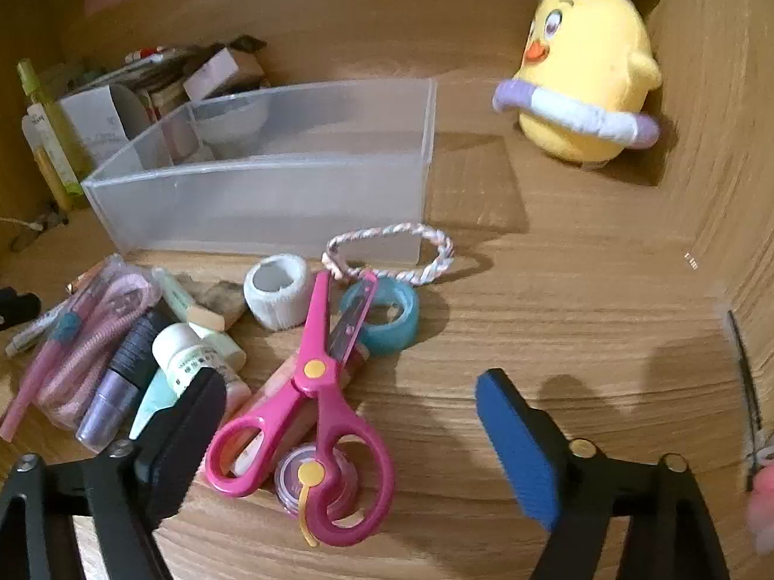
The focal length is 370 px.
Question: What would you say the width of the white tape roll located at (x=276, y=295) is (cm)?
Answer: I'd say 3.6 centimeters.

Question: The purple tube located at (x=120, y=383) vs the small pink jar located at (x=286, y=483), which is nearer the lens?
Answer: Should be the small pink jar.

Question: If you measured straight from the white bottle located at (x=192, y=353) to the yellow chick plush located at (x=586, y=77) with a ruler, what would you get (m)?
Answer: Estimated: 0.322 meters.

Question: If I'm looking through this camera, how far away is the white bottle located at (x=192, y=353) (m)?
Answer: It's about 0.151 meters away.

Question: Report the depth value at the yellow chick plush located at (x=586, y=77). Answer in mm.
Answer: Its depth is about 205 millimeters.

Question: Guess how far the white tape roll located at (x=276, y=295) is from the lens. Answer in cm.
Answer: I'd say 18.3 centimeters.

